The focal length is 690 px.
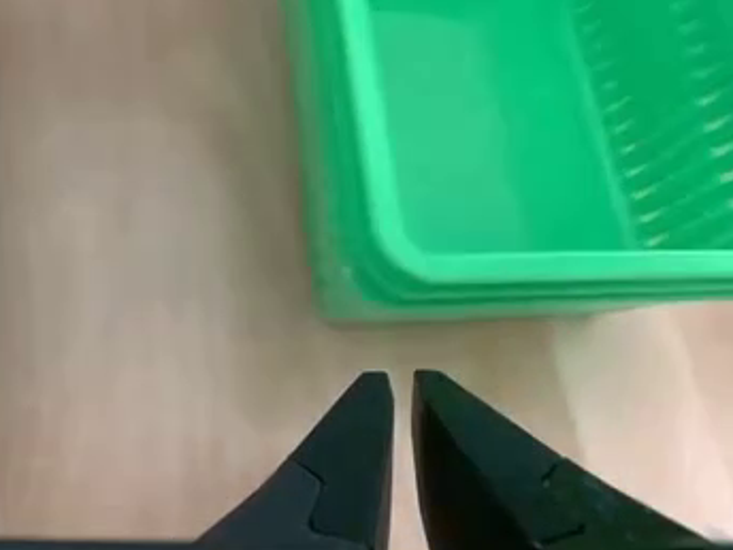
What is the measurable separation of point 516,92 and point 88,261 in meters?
0.131

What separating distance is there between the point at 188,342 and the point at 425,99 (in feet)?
0.315

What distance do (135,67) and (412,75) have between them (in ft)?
0.250

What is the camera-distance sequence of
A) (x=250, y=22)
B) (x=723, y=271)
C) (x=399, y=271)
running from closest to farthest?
(x=399, y=271), (x=723, y=271), (x=250, y=22)

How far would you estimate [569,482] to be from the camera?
70 millimetres

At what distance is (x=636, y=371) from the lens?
19.3 centimetres

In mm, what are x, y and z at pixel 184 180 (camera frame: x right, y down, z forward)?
(-45, -23, 169)

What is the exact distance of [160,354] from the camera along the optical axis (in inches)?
6.00

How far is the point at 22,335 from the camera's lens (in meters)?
0.144

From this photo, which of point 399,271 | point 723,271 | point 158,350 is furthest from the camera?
point 158,350

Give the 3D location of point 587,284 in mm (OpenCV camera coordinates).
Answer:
(39, 2, 125)

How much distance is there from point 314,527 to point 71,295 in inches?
4.33

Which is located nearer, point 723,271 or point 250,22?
point 723,271

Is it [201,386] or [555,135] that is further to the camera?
[555,135]

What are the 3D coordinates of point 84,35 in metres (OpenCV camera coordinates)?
(-0.072, -0.061, 0.173)

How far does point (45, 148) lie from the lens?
6.28 inches

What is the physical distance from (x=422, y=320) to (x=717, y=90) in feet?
0.299

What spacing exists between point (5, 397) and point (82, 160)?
57 millimetres

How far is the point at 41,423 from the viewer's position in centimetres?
13.9

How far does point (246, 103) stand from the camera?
182 millimetres

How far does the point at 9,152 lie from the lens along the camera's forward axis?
156 mm

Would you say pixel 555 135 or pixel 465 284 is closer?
pixel 465 284

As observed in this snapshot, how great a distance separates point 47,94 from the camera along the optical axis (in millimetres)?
164
